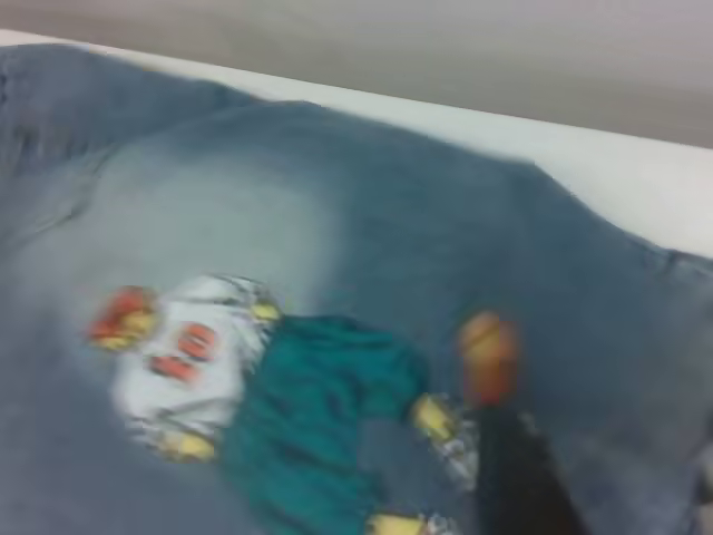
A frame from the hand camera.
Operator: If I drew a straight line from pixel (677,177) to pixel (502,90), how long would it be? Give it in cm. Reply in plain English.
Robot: A straight line from pixel (677,177) to pixel (502,90) would be 13.6 centimetres long.
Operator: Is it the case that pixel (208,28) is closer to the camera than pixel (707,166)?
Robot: no
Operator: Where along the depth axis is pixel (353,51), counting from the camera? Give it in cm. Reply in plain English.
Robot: Pixel (353,51) lies at roughly 42.6 centimetres from the camera.
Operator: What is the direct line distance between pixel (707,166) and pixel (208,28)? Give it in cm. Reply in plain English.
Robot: The vector from pixel (707,166) to pixel (208,28) has a length of 34.2 centimetres.
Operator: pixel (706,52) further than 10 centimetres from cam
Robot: yes
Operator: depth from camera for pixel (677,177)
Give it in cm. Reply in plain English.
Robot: Pixel (677,177) sits 27.8 centimetres from the camera.
